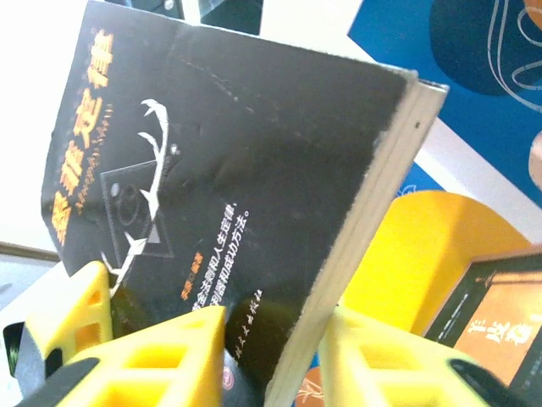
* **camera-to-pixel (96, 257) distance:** 15.3 cm
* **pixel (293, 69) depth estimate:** 6.9 cm
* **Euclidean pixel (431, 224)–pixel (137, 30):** 28.7 cm
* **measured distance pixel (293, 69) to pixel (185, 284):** 6.5 cm
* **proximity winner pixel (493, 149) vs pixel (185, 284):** pixel (185, 284)
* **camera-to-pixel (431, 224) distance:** 31.0 cm
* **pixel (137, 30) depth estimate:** 12.4 cm
